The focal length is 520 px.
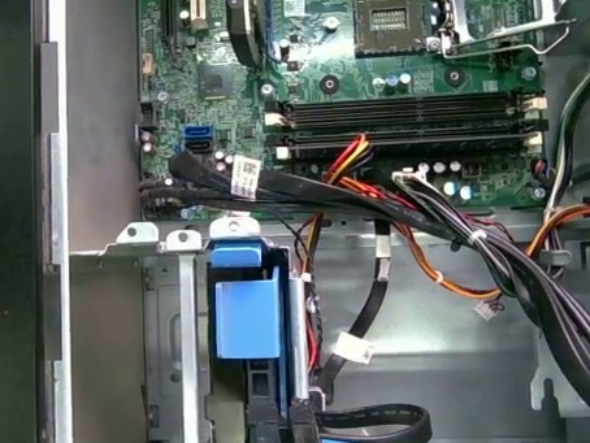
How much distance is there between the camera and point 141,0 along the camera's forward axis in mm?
325

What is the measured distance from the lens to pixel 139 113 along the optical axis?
0.311 meters

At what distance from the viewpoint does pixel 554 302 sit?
22.7 centimetres

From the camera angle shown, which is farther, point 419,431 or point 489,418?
point 489,418

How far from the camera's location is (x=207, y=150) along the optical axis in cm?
31.1

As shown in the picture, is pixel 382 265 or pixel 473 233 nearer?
pixel 473 233

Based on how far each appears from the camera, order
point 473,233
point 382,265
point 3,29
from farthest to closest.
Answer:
1. point 382,265
2. point 473,233
3. point 3,29

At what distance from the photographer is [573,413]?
26.5 cm

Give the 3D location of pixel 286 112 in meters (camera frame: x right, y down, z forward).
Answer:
(-0.005, -0.065, 0.307)

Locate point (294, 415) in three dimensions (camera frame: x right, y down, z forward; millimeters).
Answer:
(0, 55, 147)

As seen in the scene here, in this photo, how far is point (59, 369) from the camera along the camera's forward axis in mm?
163

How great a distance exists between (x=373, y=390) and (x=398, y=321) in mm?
45

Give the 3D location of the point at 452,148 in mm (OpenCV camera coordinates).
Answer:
(89, -41, 303)

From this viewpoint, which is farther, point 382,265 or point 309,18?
point 309,18

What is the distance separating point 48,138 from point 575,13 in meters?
0.278

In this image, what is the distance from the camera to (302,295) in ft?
0.611

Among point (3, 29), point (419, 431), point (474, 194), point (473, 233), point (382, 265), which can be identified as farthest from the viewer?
point (474, 194)

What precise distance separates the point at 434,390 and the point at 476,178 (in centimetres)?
13.1

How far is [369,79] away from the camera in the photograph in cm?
32.0

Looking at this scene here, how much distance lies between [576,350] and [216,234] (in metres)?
0.146

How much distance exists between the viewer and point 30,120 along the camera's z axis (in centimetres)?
16.2

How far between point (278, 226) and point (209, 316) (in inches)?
4.35

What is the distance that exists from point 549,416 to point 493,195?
0.138m
